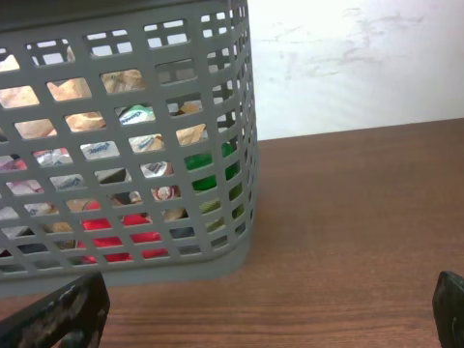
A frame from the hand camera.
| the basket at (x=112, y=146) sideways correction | 4.8 inches left |
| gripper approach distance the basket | 5.9 inches |
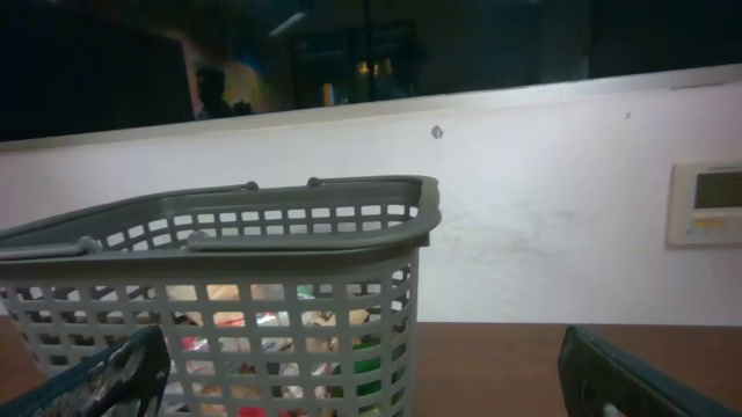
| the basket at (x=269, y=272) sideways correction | 2.8 inches left |
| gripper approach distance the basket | 5.9 inches |
